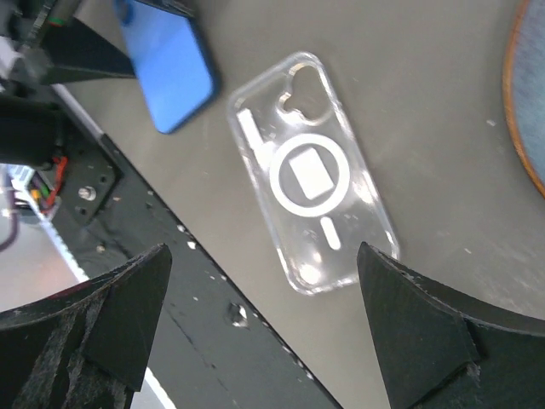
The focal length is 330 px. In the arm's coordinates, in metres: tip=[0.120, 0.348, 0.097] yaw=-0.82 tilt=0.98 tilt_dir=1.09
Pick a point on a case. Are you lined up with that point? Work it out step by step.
Case: pixel (318, 198)
Spot straight below the gripper: (319, 240)
Error right in the image: about -0.001 m
Error up in the image: about 0.028 m
Image right, in the arm's axes = (cos(yaw), sin(yaw)) = (cos(-0.82), sin(-0.82)) = (0.682, -0.731)
Image up, in the arm's axes = (-sin(yaw), cos(yaw)) = (0.731, 0.682)
Move = error right * image right + error up * image up = -0.001 * (0.682, -0.731) + 0.028 * (0.731, 0.682) = (0.020, 0.020) m
Goal = tip + move = (0.120, 0.348) + (0.020, 0.020) = (0.140, 0.368) m
Length of the move = sqrt(0.020^2 + 0.020^2) = 0.028 m
Lined up (within 0.02 m)? 0.028 >= 0.02, so no
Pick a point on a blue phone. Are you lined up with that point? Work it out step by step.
Blue phone: pixel (173, 72)
Spot straight below the gripper: (319, 240)
Error right in the image: about -0.113 m
Error up in the image: about 0.127 m
Image right, in the arm's axes = (cos(yaw), sin(yaw)) = (cos(-0.82), sin(-0.82)) = (0.682, -0.731)
Image up, in the arm's axes = (-sin(yaw), cos(yaw)) = (0.731, 0.682)
Move = error right * image right + error up * image up = -0.113 * (0.682, -0.731) + 0.127 * (0.731, 0.682) = (0.016, 0.169) m
Goal = tip + move = (0.120, 0.348) + (0.016, 0.169) = (0.136, 0.517) m
Length of the move = sqrt(0.016^2 + 0.169^2) = 0.170 m
Lined up (within 0.02 m)? 0.170 >= 0.02, so no
